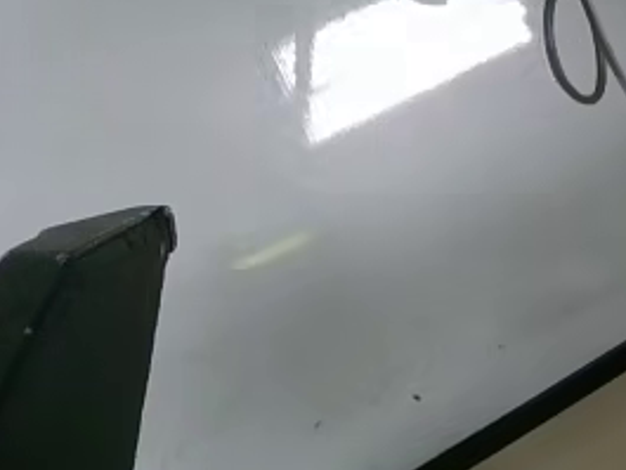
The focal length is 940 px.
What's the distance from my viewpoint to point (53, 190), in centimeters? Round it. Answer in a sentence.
Point (53, 190) is at a depth of 16cm.
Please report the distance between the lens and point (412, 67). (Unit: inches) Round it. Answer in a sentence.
Measured from the camera, point (412, 67) is 7in away.
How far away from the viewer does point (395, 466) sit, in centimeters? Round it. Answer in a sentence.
In camera coordinates, point (395, 466) has a depth of 16cm.
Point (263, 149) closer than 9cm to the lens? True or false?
false
